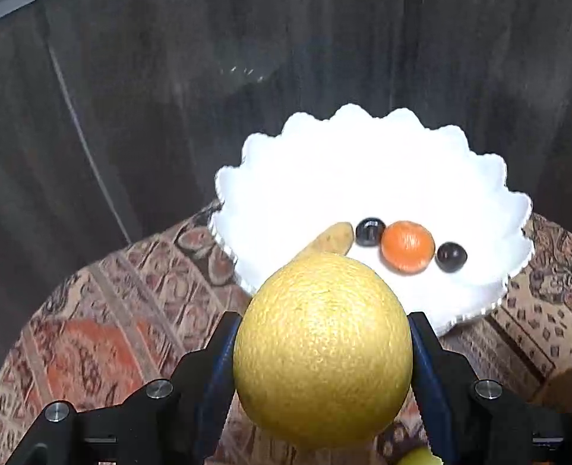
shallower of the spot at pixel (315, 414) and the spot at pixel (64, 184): the spot at pixel (315, 414)
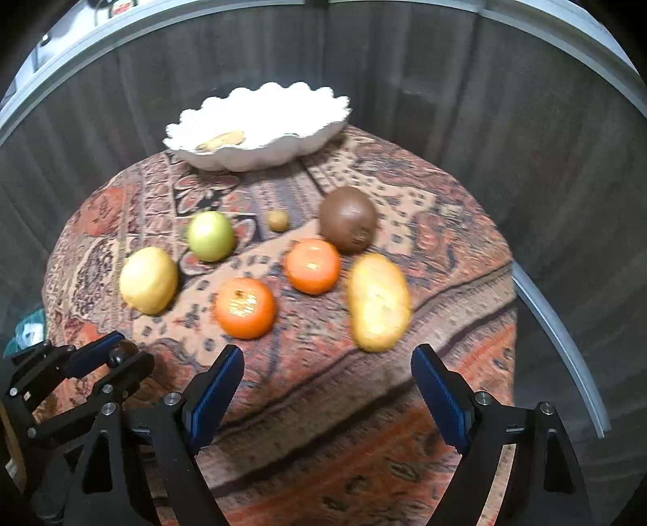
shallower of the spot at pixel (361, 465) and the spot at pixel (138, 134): the spot at pixel (361, 465)
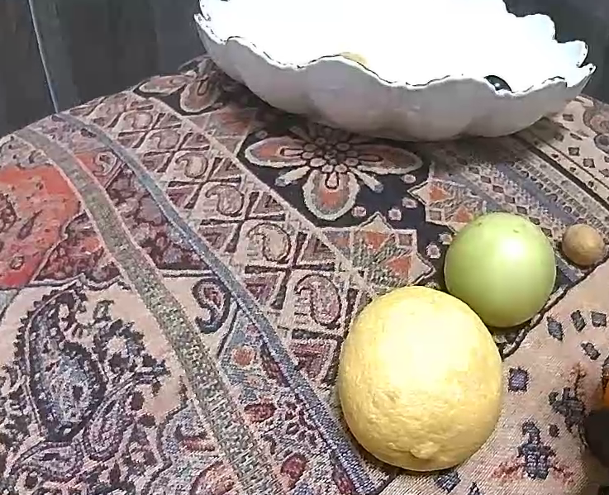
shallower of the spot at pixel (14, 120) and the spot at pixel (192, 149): the spot at pixel (192, 149)
